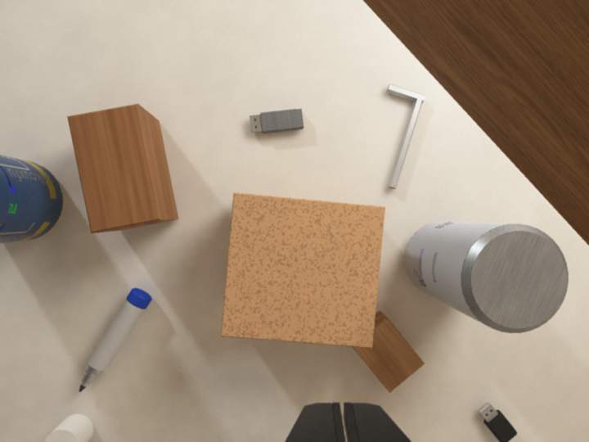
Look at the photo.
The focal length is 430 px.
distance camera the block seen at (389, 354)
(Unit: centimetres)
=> 34.9 centimeters
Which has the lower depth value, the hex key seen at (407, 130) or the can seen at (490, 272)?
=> The can
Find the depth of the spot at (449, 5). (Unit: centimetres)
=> 112.6 centimeters
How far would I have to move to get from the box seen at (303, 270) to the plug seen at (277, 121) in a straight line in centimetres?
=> 13.2 centimeters
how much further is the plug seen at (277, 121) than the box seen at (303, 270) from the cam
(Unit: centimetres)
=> 5.6 centimeters
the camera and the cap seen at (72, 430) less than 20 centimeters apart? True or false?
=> False
